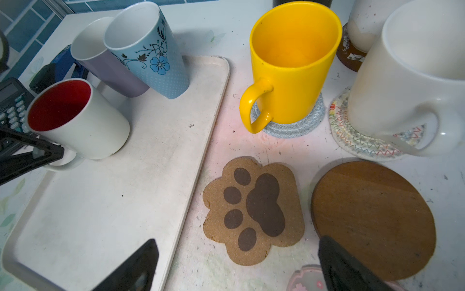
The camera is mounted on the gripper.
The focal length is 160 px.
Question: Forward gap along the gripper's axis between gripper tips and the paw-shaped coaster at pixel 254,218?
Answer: That'd be 8.0 cm.

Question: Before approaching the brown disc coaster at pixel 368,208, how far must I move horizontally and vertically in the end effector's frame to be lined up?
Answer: To line the gripper up with the brown disc coaster at pixel 368,208 in its own frame, it should move 14.2 cm right and 4.1 cm down.

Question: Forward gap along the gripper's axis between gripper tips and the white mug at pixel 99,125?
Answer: That'd be 15.9 cm.

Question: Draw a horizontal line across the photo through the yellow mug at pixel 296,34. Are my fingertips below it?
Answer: Yes.

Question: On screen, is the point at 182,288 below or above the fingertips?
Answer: In the image, the point at 182,288 is below the fingertips.

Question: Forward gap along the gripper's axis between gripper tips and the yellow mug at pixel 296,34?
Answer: That'd be 15.7 cm.

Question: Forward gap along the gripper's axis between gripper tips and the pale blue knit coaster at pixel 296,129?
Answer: That'd be 15.0 cm.

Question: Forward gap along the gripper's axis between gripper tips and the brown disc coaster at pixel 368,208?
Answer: That'd be 6.7 cm.

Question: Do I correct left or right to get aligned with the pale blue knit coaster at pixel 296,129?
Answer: It's right for the pale blue knit coaster at pixel 296,129.

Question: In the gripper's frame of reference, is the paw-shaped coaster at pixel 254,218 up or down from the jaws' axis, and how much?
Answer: The TCP, moving up or down in the gripper frame to center on the paw-shaped coaster at pixel 254,218, needs to go 6.7 cm down.

